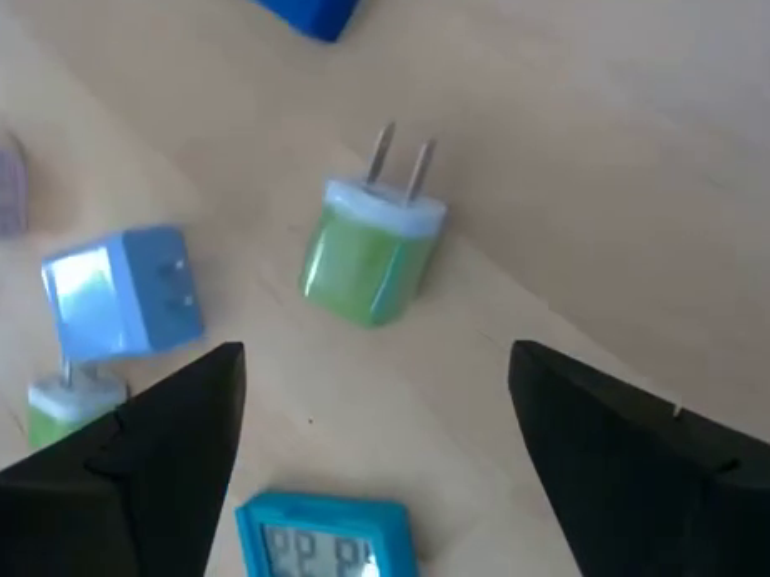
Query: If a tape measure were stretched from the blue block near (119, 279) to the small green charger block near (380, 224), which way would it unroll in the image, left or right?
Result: Right
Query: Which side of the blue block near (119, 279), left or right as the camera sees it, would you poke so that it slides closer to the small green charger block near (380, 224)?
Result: Left
